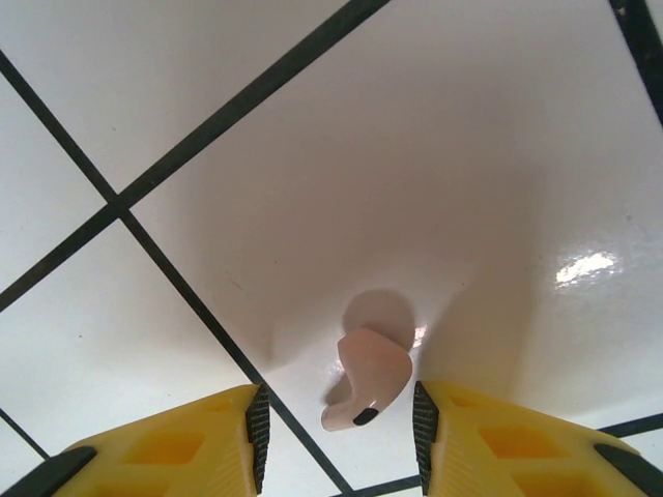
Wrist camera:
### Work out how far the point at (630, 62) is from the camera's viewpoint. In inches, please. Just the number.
2.4

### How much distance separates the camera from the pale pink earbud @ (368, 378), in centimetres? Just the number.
8.8

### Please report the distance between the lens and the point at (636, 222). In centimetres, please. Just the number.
7.0

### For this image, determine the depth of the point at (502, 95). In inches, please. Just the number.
2.7

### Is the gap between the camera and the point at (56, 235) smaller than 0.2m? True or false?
true

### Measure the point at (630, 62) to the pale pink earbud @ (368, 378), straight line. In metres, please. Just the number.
0.072

